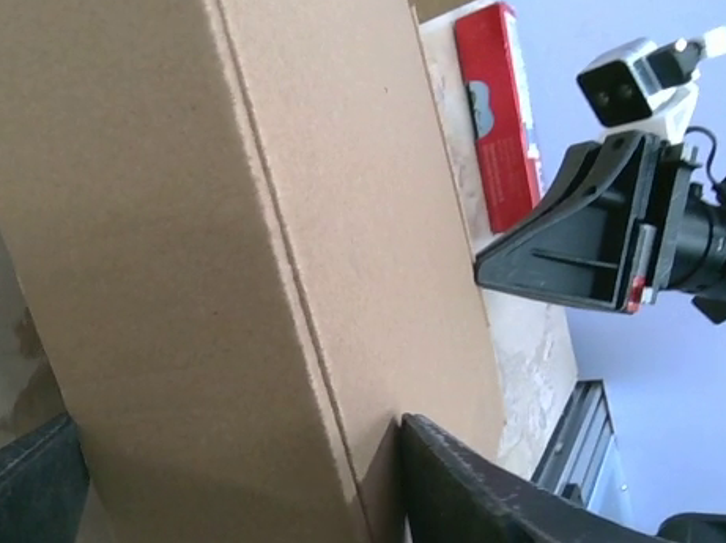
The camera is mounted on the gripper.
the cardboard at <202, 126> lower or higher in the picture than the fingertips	Higher.
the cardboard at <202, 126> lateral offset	0.4 centimetres left.
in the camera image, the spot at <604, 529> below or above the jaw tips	Below.
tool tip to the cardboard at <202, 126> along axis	1.2 centimetres.
